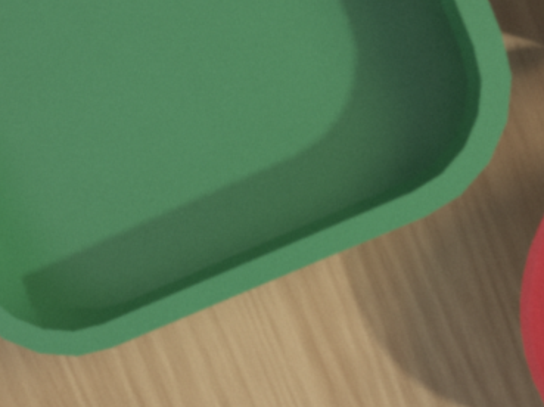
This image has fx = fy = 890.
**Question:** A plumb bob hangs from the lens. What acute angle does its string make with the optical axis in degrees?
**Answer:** 9°

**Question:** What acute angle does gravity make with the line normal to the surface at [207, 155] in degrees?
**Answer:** 0°

